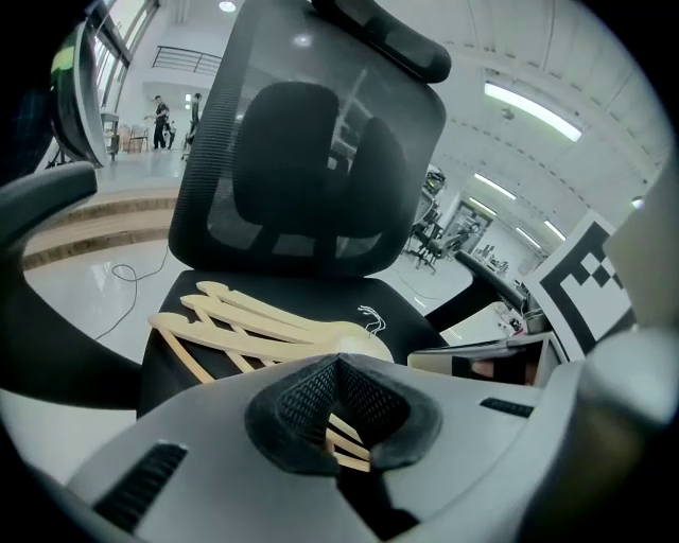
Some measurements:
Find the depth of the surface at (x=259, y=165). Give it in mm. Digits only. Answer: 183
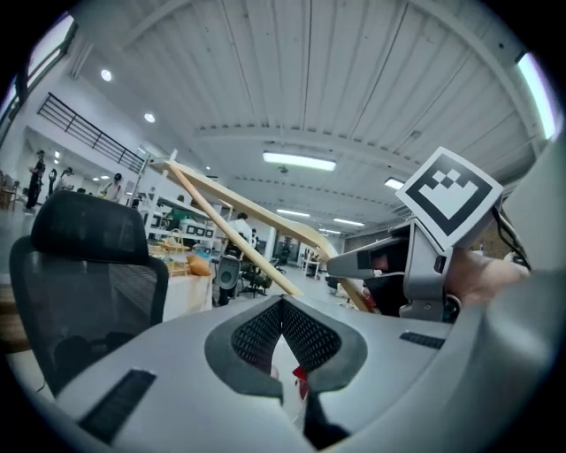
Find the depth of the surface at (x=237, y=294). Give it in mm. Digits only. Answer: 2536
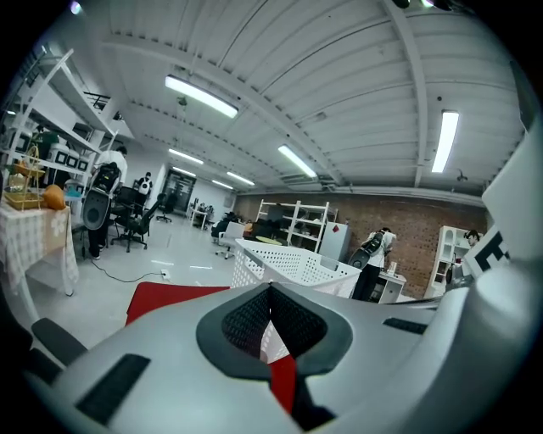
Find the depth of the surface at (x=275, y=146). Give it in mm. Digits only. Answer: 2913
